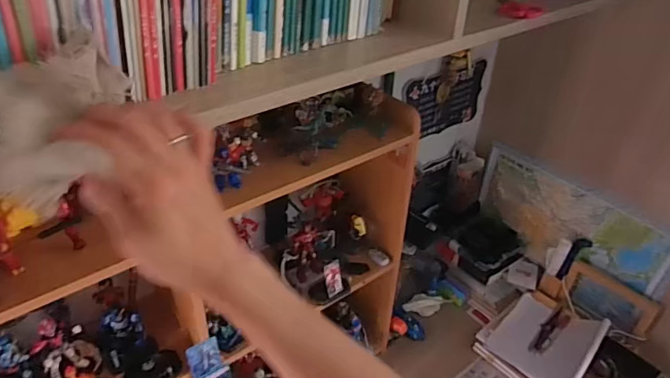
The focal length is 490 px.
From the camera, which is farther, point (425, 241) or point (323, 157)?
point (425, 241)

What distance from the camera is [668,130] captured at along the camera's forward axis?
0.893 metres

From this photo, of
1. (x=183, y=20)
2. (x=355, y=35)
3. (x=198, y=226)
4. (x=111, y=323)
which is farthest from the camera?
(x=111, y=323)

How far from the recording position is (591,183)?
39.28 inches

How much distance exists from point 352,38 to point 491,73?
2.073 feet

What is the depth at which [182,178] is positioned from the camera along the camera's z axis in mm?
328

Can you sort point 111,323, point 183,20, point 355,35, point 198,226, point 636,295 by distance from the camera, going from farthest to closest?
point 636,295
point 111,323
point 355,35
point 183,20
point 198,226

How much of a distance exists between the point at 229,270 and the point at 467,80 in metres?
0.814

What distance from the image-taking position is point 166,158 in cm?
32.3

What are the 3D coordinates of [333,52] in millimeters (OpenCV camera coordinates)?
(-2, -150, 530)

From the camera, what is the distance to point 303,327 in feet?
1.130

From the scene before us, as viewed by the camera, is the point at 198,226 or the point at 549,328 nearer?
the point at 198,226

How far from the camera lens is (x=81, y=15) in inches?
12.89

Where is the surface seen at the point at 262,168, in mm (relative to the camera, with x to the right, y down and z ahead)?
(-95, -26, 629)

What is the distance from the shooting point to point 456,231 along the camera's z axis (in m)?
1.261

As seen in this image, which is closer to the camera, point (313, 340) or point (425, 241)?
point (313, 340)

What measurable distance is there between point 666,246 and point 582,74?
1.149 ft

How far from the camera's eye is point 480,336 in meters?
1.016

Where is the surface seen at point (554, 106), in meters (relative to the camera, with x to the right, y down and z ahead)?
(0.444, -0.167, 1.004)

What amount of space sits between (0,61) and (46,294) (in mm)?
250

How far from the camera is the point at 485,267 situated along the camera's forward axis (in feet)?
3.787

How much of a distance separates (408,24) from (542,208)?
0.676 metres

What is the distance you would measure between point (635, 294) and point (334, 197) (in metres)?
0.652
